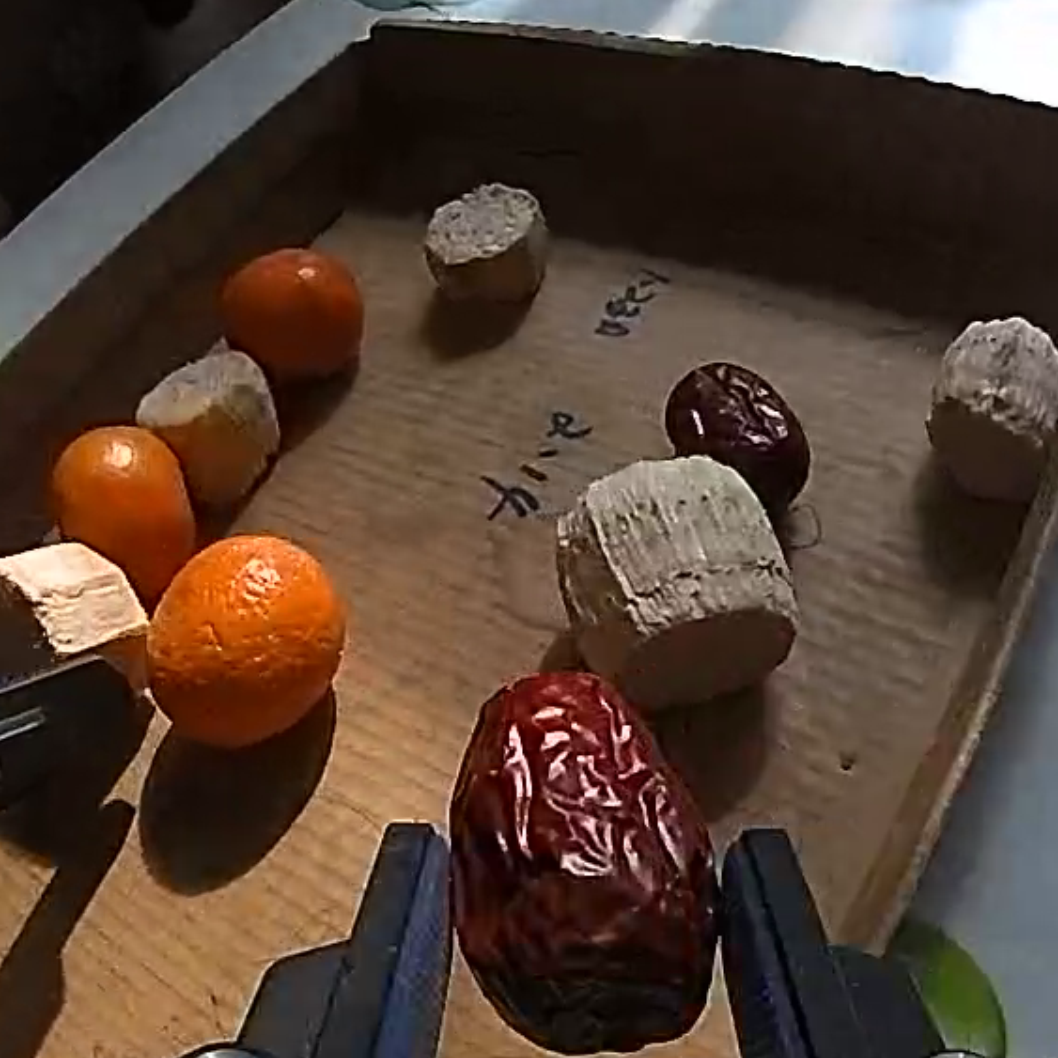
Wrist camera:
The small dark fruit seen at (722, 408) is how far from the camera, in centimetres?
19
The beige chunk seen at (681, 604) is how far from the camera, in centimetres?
16
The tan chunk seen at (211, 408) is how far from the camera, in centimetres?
22
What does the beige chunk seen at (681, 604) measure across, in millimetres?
33
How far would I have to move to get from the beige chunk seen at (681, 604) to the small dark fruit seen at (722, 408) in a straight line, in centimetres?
5
